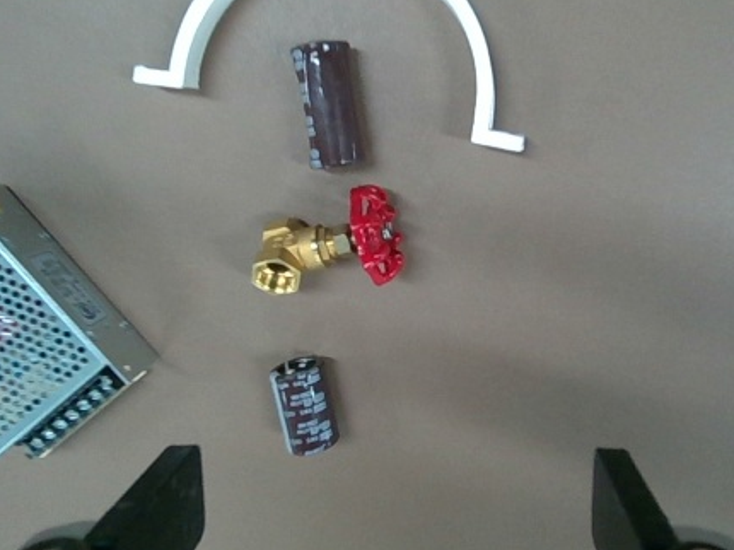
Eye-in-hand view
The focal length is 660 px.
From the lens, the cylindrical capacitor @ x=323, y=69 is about 32.5 centimeters away.
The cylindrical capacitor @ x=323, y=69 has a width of 2.6 centimeters.
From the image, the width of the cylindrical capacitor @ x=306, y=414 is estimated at 2.7 centimeters.
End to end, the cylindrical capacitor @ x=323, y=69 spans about 6.2 centimeters.
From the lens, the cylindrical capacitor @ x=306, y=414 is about 35.5 centimeters away.
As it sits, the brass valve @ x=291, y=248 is 4.7 centimeters tall.
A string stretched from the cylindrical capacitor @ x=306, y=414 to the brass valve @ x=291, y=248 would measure 9.2 centimeters.
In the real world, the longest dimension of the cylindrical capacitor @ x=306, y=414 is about 5.2 centimeters.
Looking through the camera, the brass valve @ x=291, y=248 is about 33.6 centimeters away.
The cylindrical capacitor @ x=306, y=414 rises 2.8 centimeters from the work surface.
